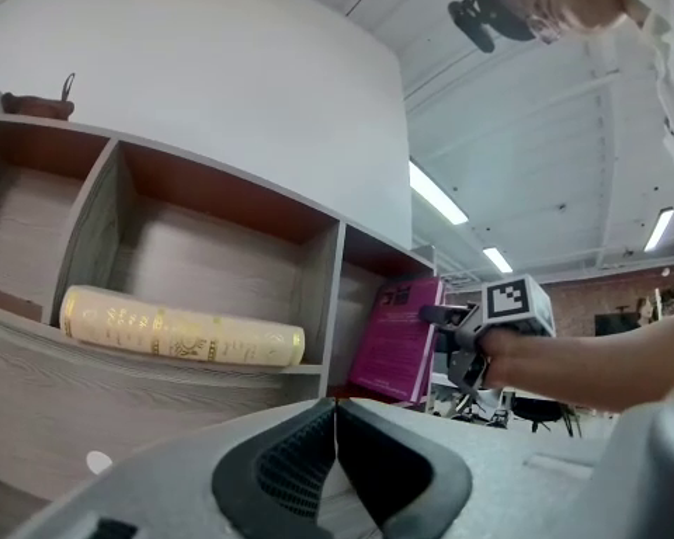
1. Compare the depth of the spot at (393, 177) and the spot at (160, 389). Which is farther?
The spot at (393, 177)
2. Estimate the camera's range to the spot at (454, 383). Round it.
23 centimetres
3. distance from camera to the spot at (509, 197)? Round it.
224 centimetres
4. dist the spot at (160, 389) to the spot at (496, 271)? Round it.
591 centimetres
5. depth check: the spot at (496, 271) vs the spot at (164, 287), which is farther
The spot at (496, 271)
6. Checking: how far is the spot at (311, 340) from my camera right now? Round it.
29 centimetres
